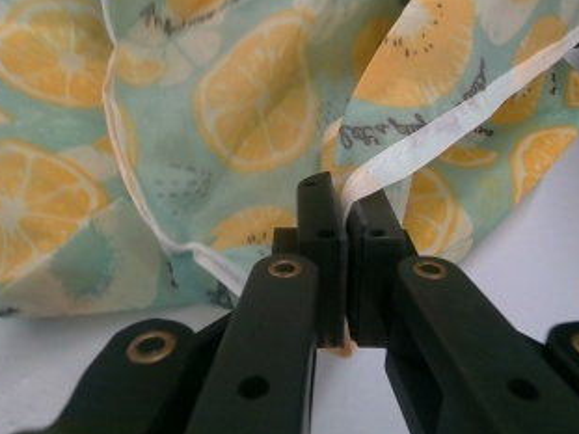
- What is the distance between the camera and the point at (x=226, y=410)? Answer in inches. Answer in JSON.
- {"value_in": 1.9}
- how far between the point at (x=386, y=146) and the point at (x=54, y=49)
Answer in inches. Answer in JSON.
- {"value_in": 5.2}
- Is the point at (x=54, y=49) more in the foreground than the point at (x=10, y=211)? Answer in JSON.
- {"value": false}
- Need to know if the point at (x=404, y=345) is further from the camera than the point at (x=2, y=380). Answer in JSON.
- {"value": false}
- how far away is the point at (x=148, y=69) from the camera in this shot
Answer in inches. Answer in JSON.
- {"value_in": 5.3}
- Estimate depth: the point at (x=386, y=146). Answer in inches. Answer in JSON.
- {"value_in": 4.6}
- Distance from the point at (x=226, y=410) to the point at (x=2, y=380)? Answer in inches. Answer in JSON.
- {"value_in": 4.0}
